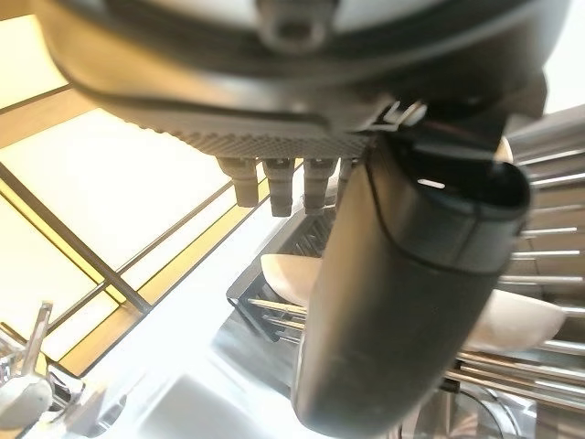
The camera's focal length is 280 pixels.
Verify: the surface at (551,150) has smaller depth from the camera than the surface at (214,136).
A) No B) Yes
A)
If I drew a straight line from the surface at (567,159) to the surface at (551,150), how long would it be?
1.4 centimeters
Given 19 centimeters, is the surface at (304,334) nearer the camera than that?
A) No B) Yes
B)
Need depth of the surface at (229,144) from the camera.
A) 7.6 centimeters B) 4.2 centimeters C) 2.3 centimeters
A)
